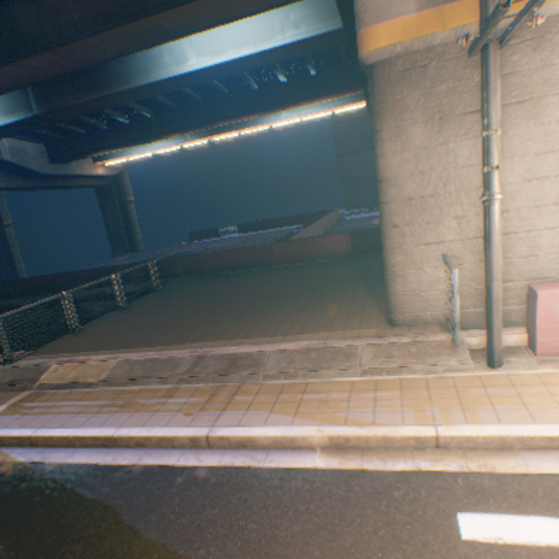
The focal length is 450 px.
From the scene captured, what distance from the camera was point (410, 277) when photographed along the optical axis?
8.41 m

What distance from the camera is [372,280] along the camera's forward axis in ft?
43.1

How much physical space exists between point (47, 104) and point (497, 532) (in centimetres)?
2178

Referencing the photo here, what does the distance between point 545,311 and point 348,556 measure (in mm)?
4649

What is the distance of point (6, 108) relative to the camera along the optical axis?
65.5 ft

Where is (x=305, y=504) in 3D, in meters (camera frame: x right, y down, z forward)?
(0.26, 2.34, 4.47)

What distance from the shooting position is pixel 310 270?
16437mm

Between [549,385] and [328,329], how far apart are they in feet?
13.1

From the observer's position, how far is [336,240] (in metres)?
17.8

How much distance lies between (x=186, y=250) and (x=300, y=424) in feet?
96.6

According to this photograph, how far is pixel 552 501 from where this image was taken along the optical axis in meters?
4.15

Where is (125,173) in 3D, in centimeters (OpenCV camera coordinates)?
(-1463, -966, 4316)

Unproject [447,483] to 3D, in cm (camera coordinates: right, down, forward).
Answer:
(171, 210, 457)

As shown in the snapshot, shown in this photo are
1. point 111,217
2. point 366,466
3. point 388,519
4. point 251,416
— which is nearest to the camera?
point 388,519

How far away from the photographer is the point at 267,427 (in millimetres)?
5765

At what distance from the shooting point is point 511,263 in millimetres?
8028

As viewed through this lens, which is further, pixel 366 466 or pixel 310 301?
pixel 310 301

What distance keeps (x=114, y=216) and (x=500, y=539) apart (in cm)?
4380

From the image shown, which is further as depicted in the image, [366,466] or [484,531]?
[366,466]

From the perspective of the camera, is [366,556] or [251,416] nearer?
[366,556]

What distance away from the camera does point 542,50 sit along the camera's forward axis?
742 centimetres

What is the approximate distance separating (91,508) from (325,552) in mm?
2783

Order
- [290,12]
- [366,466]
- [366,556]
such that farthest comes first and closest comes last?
[290,12] > [366,466] > [366,556]
